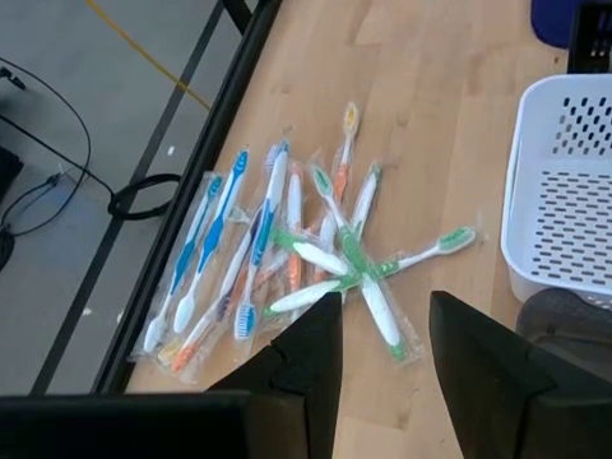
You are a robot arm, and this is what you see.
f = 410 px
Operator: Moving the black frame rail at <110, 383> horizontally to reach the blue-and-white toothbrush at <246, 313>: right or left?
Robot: right
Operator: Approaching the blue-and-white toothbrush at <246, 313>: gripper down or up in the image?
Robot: down
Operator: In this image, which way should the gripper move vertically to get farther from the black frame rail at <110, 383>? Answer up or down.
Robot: up
